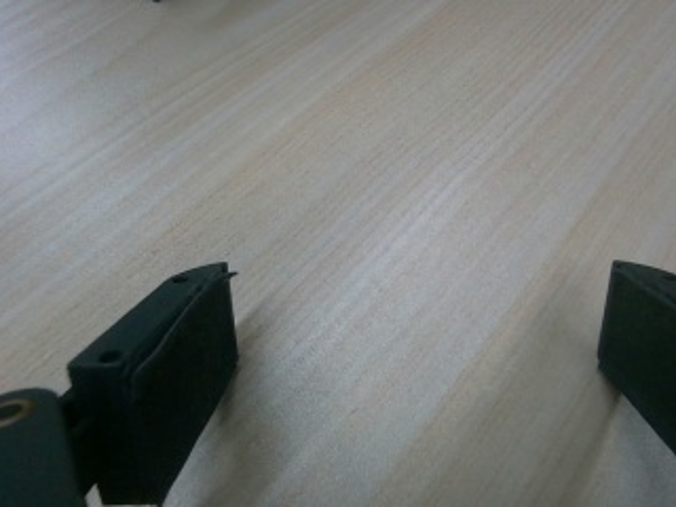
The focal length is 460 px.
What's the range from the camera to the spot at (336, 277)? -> 0.114 m.
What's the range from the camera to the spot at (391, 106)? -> 0.140 m.
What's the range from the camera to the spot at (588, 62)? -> 0.145 m.
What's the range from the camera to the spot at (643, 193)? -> 0.118 m.
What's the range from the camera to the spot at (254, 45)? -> 0.158 m.
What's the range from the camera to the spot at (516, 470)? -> 0.090 m.
